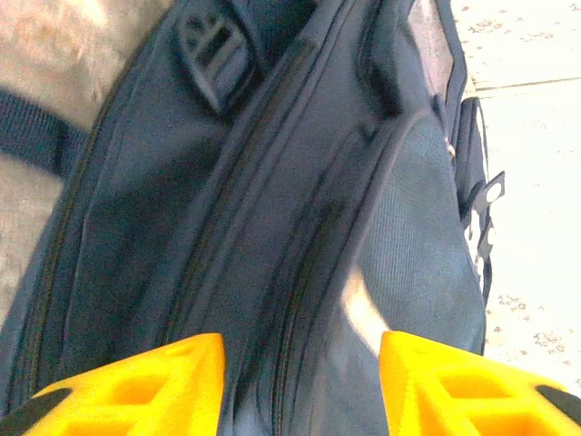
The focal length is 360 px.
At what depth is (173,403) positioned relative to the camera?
0.199 feet

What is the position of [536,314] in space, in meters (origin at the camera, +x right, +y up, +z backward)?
(0.435, -0.174, -0.636)

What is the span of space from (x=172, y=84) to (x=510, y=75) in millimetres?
742

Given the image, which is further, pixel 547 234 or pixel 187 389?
pixel 547 234

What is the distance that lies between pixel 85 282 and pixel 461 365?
0.383 feet

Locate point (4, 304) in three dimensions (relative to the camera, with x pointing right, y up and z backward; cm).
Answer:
(-11.0, -3.3, -13.4)

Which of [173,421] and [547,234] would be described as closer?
[173,421]

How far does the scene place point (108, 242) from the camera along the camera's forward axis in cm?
12.6

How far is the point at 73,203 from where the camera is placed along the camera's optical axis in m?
0.121

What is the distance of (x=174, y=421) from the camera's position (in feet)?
0.199

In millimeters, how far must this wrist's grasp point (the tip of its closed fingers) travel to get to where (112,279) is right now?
76

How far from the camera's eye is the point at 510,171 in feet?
2.295

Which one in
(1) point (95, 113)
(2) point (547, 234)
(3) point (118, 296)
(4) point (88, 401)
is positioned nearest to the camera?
(4) point (88, 401)

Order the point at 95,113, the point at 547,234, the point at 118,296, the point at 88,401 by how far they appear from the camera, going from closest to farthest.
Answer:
1. the point at 88,401
2. the point at 118,296
3. the point at 95,113
4. the point at 547,234

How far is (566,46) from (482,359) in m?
0.710

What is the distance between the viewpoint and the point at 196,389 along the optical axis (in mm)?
72

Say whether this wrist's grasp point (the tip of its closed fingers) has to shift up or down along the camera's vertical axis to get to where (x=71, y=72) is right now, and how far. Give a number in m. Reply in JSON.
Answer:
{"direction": "up", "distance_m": 0.095}

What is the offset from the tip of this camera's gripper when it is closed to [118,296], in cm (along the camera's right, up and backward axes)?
(-6.4, 0.7, -3.2)

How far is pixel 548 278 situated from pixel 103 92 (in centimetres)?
74.1

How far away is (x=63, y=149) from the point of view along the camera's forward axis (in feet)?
0.471

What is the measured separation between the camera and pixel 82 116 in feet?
0.489

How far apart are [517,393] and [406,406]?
0.070ft

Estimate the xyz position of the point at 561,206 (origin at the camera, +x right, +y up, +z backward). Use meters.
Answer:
(0.484, 0.022, -0.640)

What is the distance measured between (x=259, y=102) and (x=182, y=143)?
0.120 ft

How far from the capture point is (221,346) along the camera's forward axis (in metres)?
0.091

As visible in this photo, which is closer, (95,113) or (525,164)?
(95,113)

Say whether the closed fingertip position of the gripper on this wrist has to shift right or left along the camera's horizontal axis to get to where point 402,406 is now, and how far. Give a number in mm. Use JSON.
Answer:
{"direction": "right", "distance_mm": 22}
